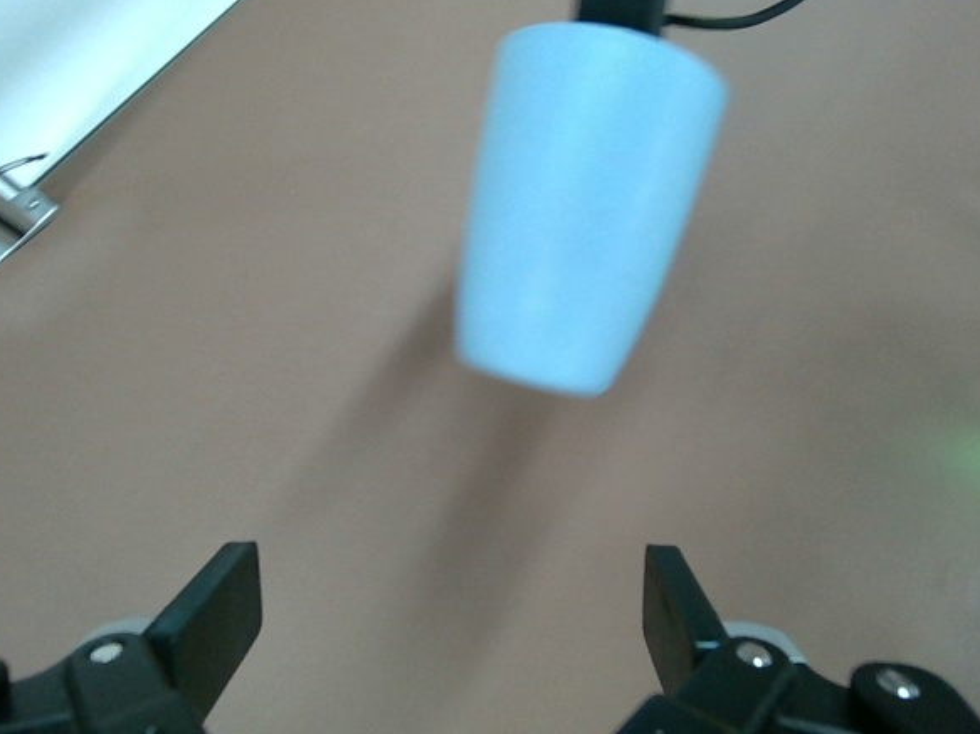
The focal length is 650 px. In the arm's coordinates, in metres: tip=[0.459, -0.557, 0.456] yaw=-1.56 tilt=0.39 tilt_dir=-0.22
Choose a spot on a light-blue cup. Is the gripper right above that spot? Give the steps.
Light-blue cup: pixel (600, 121)
Where the gripper would land: (440, 547)
Error right in the image: about 0.058 m
Error up in the image: about 0.162 m
Image right, in the arm's axes = (cos(yaw), sin(yaw)) = (cos(-1.56), sin(-1.56)) = (0.011, -1.000)
Image up, in the arm's axes = (-sin(yaw), cos(yaw)) = (1.000, 0.011)
Move = error right * image right + error up * image up = 0.058 * (0.011, -1.000) + 0.162 * (1.000, 0.011) = (0.163, -0.056) m
Goal = tip + move = (0.459, -0.557) + (0.163, -0.056) = (0.622, -0.613) m
Distance to move = sqrt(0.163^2 + (-0.056)^2) = 0.172 m
Lined up (within 0.02 m)? 0.172 >= 0.02, so no
